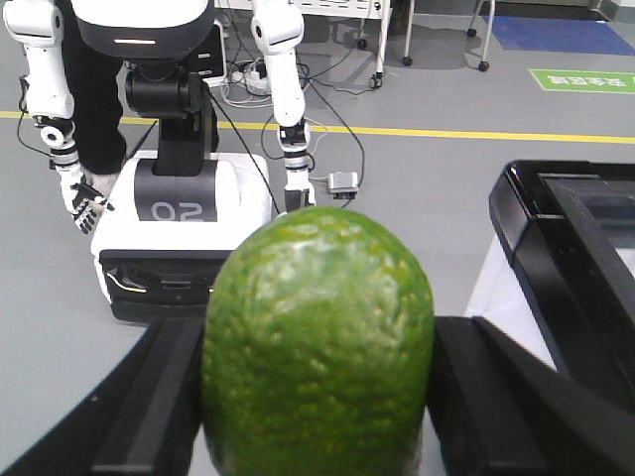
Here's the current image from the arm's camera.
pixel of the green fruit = [318, 348]
